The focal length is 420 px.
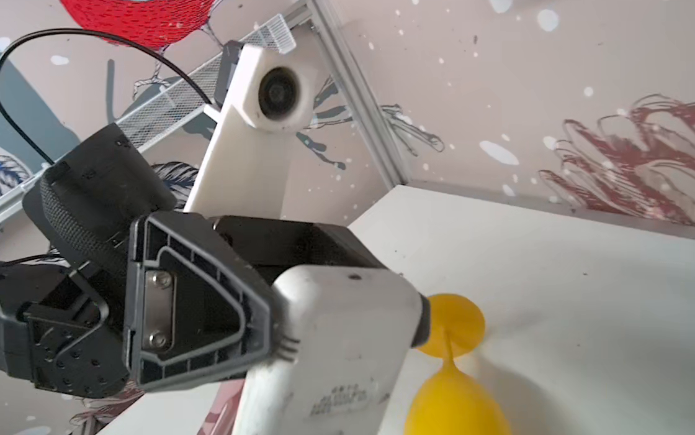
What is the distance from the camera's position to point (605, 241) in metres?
0.468

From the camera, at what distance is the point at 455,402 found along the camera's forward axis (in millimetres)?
305

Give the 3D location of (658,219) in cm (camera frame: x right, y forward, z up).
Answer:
(32.8, 49.0, -0.3)

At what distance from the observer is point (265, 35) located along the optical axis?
669mm

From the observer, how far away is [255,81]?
0.176 meters

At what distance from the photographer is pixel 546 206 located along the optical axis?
0.614m

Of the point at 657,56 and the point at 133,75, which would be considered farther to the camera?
the point at 133,75

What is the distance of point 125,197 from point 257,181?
85mm

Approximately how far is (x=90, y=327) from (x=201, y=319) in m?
0.131

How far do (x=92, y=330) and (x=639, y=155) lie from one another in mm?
525

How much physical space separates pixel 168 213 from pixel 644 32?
44.0 cm

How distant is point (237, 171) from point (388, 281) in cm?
9.5

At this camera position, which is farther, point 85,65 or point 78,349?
point 85,65

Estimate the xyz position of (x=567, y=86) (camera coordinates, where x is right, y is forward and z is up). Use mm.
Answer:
(238, 496, 135)

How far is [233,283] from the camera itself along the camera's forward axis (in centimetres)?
12.8

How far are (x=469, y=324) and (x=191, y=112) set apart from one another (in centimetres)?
51.9

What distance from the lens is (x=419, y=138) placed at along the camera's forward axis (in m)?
0.777

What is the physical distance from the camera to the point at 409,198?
771 millimetres

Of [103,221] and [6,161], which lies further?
[6,161]

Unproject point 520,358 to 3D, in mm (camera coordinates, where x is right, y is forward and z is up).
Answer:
(155, 401, -121)

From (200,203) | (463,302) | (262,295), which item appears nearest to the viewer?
(262,295)

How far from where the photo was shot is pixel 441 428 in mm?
289

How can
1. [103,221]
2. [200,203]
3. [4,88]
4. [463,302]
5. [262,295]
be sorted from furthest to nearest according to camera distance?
[4,88]
[463,302]
[103,221]
[200,203]
[262,295]
